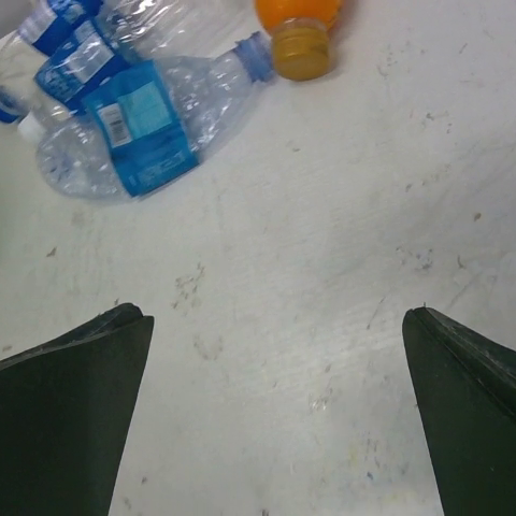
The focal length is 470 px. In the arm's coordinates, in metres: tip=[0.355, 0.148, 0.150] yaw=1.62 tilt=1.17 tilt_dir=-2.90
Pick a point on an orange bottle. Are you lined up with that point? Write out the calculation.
Orange bottle: at (302, 59)
Where the gripper would land if lowered straight down: (380, 343)
Offset right in the image ≈ -0.036 m
Offset up in the image ≈ 0.189 m
Image right, in the arm's axes = (cos(yaw), sin(yaw)) = (cos(1.62), sin(1.62)) = (-0.049, 0.999)
Image up, in the arm's axes = (-sin(yaw), cos(yaw)) = (-0.999, -0.049)
Move = offset right * image right + offset up * image up = -0.036 * (-0.049, 0.999) + 0.189 * (-0.999, -0.049) = (-0.187, -0.045) m
Target = tip + move = (0.355, 0.148) + (-0.187, -0.045) = (0.168, 0.103) m
Length of the move = sqrt((-0.187)^2 + (-0.045)^2) = 0.192 m
Lined up (within 0.02 m)? 0.192 >= 0.02, so no
